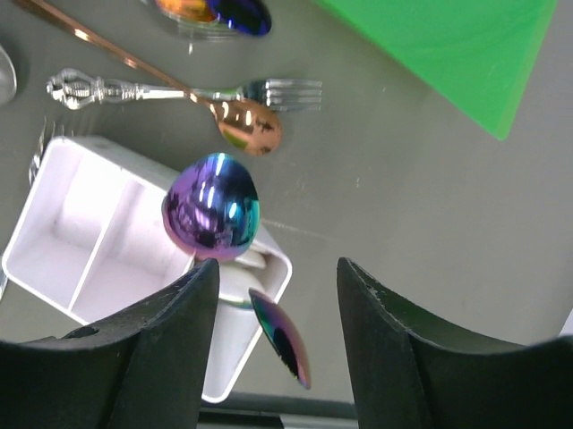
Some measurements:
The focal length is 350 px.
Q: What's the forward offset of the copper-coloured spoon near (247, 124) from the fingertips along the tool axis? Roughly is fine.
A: 146 millimeters
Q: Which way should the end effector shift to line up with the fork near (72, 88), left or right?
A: left
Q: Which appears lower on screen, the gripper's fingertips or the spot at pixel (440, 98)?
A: the gripper's fingertips
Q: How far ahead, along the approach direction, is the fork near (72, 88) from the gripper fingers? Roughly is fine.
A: 159 millimeters
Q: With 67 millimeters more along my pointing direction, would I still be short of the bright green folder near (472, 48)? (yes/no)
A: yes
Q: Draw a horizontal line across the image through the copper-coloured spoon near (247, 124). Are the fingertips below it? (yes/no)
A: yes
